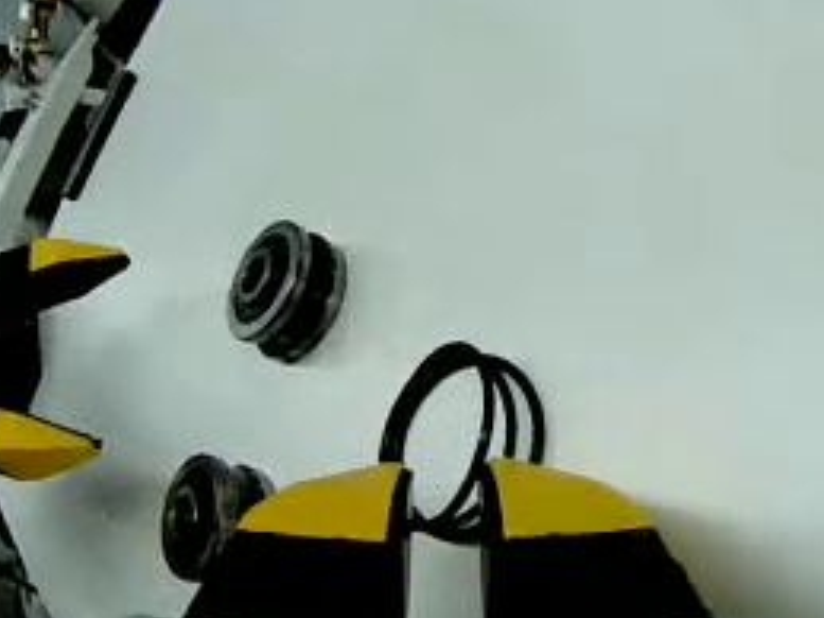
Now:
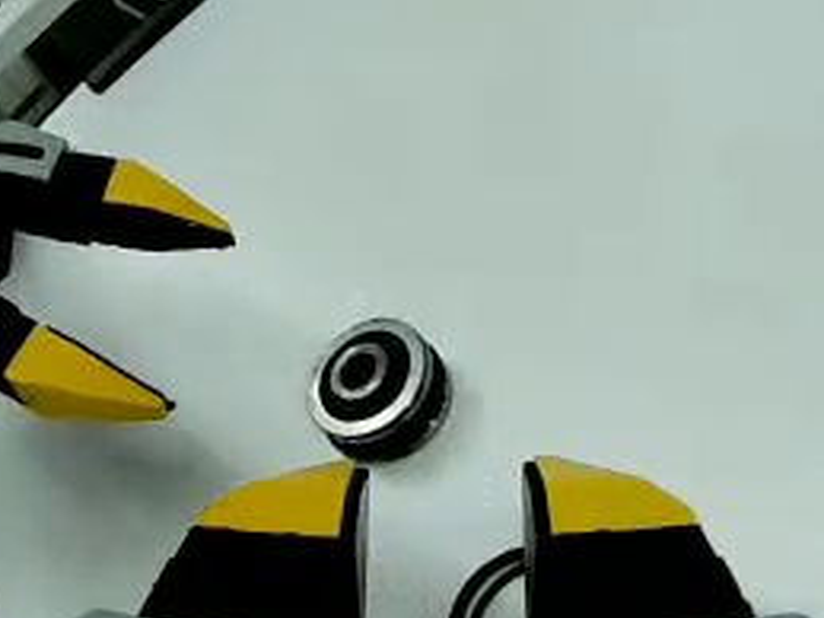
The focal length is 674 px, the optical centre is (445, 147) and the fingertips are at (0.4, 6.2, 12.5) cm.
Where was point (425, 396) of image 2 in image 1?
[307, 272]
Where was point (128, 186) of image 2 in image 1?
[43, 255]
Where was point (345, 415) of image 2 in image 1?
[252, 317]
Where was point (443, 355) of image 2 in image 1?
[328, 238]
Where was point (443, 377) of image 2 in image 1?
[330, 256]
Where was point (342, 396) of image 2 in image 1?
[246, 302]
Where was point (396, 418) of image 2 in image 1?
[287, 299]
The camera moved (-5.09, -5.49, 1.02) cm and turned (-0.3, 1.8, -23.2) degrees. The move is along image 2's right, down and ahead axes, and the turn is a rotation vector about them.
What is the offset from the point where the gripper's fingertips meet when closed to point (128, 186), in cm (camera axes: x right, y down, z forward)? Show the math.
In image 1: (43, 255)
Lens distortion: too large to triangulate
Estimated depth ≈ 20.9 cm
Right of the camera ≈ -10.6 cm
Down from the camera ≈ 1.3 cm
From the fingertips = (right, down, depth) - fingertips = (-10.6, 1.3, 20.9) - (0.4, 6.2, 12.5) = (-11.0, -4.9, 8.4) cm
Between the fingers? no
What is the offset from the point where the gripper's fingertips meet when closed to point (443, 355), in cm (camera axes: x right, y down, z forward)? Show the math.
In image 1: (328, 238)
Lens distortion: small
Without the rotation = (328, 238) rotated by (0.3, -1.8, 23.2) degrees = (281, 177)
Shift in y = 177 - 355 = -178 px
Pixels from centre = 177 - 147 = 30 px
Depth = (focal length · move down - pixels from centre · move ahead) / shift = (674 · (-5.49) - 30 · 1.02) / (-178) = (-3700.26 - 30.6) / (-178) = -3730.86 / (-178) = 21.0 cm
Right of the camera ≈ 0.0 cm
Down from the camera ≈ 6.7 cm
From the fingertips = (right, down, depth) - fingertips = (0.0, 6.7, 21.0) - (0.4, 6.2, 12.5) = (-0.4, 0.5, 8.5) cm
Between the fingers? no
